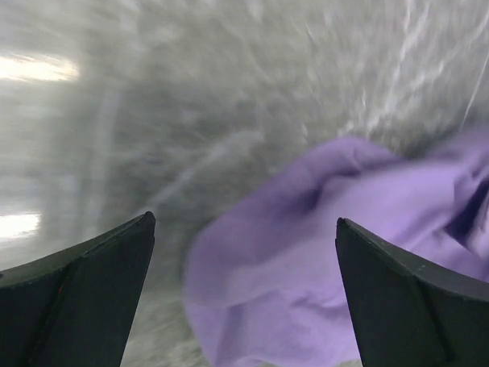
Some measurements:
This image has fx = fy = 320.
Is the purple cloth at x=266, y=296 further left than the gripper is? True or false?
False.
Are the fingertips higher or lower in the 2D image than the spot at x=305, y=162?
Lower.
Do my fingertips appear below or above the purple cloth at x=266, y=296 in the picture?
Above.
